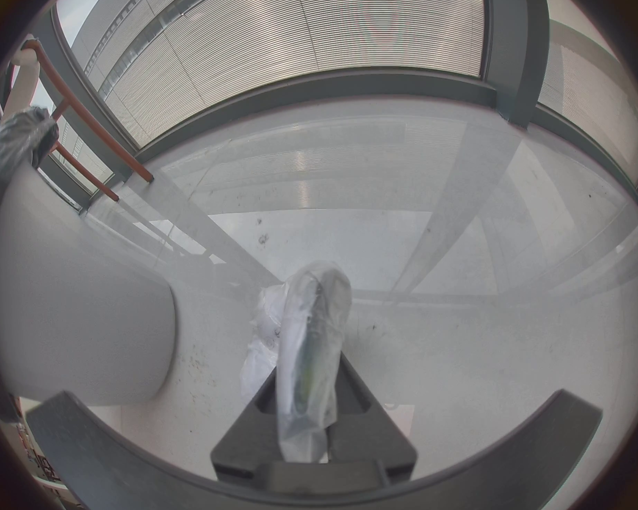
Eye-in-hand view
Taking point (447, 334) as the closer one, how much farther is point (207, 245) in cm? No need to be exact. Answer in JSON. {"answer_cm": 10}
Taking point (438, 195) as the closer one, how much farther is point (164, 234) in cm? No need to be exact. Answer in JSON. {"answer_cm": 9}
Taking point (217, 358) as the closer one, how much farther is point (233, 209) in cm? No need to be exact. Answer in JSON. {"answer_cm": 9}
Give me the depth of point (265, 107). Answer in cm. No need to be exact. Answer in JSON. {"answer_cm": 37}
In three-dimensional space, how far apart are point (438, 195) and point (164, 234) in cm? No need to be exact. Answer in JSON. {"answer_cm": 42}
